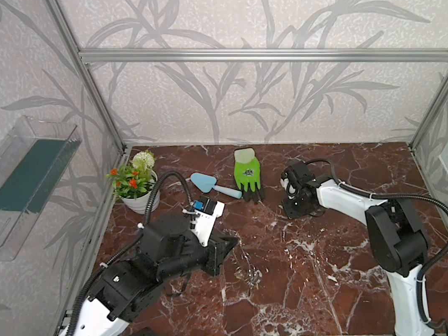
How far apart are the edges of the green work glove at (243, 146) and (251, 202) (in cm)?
24.2
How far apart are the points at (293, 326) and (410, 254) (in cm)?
39.6
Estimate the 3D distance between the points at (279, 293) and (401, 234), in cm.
42.0
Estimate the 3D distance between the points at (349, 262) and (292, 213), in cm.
22.5
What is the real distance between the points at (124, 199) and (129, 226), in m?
0.115
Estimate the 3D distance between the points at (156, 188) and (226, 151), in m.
0.718
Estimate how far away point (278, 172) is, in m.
1.144
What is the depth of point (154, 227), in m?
0.500
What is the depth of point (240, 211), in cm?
104.3
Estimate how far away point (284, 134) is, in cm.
123.6
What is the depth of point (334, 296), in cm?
86.2
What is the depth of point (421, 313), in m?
0.607
